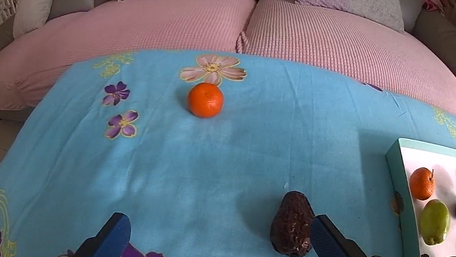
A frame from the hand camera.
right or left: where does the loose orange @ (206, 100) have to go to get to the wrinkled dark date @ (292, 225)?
right
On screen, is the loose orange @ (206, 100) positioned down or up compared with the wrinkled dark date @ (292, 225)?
up
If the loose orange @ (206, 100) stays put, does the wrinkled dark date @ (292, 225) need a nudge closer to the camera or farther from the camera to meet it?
farther
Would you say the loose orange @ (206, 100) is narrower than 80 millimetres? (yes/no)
yes
